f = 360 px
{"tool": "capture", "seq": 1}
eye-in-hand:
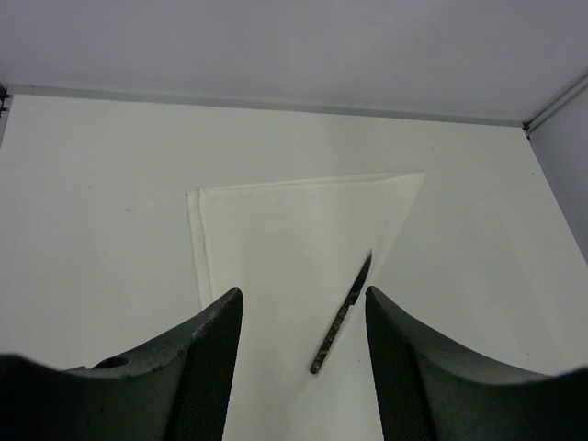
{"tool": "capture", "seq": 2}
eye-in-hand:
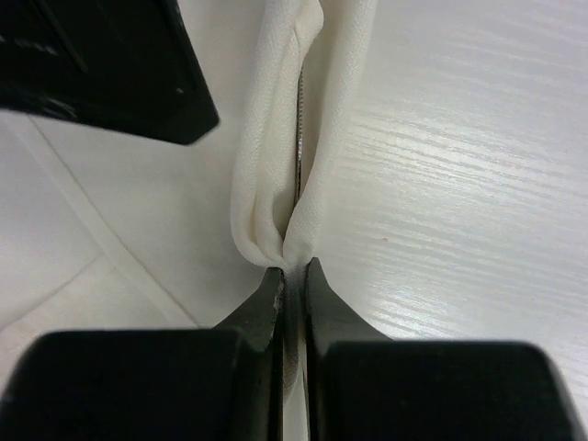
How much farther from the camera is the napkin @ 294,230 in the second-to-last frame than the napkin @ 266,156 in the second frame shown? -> 47.9 cm
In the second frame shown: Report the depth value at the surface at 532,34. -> Approximately 14.4 cm
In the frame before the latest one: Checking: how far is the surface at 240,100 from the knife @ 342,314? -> Approximately 43.9 cm
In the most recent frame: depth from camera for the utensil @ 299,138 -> Approximately 14.4 cm
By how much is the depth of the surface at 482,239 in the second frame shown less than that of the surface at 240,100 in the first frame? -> 54.1 cm
